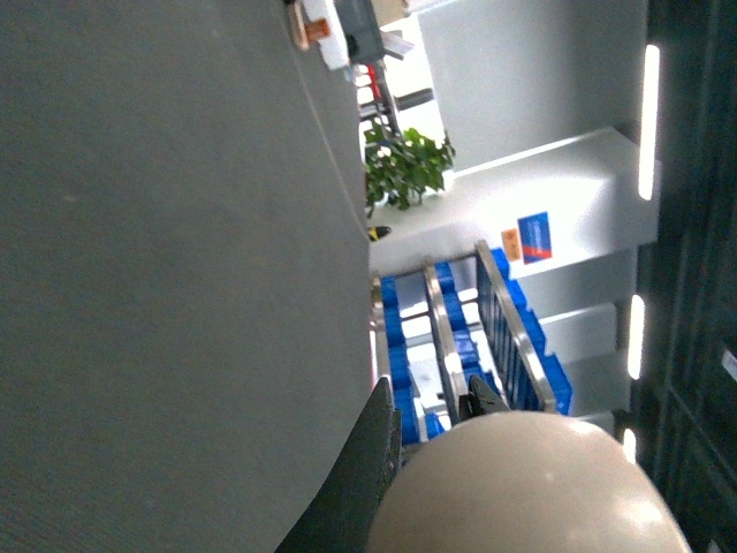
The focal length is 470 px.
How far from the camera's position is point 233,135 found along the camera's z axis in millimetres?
570

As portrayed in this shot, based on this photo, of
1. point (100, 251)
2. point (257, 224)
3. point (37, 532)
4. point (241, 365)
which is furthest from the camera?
point (257, 224)

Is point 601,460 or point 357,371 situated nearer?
point 601,460

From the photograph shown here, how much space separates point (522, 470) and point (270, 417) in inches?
16.57

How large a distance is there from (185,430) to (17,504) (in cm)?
12.4

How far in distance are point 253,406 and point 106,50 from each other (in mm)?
317

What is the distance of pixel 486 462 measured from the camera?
73mm

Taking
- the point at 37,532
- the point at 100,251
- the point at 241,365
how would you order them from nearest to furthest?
1. the point at 37,532
2. the point at 100,251
3. the point at 241,365

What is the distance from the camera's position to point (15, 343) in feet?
0.711

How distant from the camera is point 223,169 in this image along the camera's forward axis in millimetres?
516

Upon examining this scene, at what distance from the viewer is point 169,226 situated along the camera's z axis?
37.5 cm

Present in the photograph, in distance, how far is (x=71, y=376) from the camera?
0.241m

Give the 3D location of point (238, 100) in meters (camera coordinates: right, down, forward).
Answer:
(-0.191, -0.251, 0.623)

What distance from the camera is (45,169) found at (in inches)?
10.36

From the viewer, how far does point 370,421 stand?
0.087m

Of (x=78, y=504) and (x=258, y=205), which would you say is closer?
(x=78, y=504)

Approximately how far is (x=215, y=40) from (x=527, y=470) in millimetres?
679

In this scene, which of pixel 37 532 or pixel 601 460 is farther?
pixel 37 532

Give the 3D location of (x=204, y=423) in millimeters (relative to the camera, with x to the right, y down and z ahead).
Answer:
(-131, 102, 344)

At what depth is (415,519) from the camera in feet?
0.221

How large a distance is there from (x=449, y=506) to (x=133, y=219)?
0.332m

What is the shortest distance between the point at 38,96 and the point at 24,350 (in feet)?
0.512

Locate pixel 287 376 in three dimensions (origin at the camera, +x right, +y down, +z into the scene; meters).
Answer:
(-0.107, 0.103, 0.531)
